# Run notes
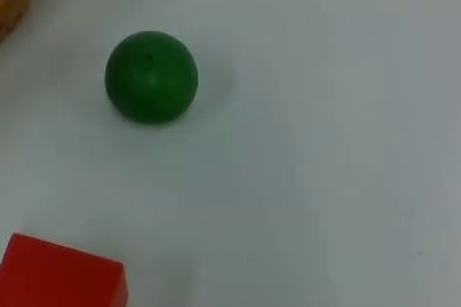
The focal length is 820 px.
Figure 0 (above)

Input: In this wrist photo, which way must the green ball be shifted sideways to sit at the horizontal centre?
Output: right
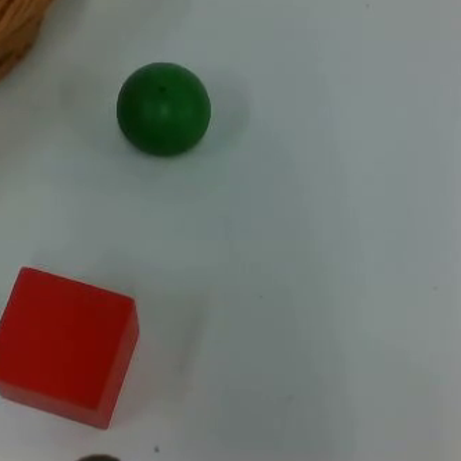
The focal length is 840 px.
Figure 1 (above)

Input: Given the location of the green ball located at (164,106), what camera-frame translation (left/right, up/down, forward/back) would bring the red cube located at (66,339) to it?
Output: right: 1.6 inches; up: 4.1 inches; forward: 2.0 inches
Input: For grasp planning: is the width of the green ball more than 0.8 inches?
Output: yep
